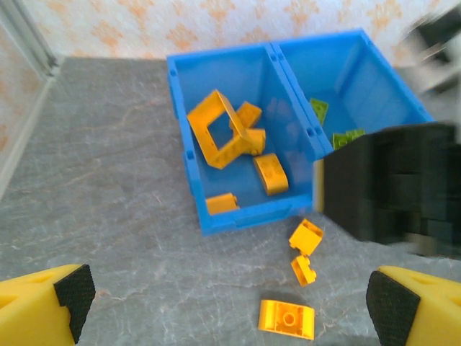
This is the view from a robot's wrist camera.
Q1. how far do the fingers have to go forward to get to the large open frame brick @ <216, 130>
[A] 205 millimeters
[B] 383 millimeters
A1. B

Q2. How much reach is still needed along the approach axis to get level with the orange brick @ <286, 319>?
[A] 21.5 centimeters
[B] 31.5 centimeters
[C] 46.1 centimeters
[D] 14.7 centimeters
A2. D

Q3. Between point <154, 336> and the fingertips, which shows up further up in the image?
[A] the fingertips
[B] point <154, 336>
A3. A

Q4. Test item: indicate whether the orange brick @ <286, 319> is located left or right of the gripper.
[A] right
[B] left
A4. A

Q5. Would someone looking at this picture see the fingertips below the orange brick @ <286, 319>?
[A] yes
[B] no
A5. B

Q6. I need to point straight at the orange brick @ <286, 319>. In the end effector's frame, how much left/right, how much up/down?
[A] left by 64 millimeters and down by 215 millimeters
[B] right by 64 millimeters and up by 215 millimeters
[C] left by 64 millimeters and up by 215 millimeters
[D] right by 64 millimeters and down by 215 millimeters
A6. D

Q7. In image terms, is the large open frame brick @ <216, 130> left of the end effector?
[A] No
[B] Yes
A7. B

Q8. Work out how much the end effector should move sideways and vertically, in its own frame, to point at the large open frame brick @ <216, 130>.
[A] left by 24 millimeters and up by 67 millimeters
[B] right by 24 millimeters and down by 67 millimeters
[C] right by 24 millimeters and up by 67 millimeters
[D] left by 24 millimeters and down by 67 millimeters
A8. D

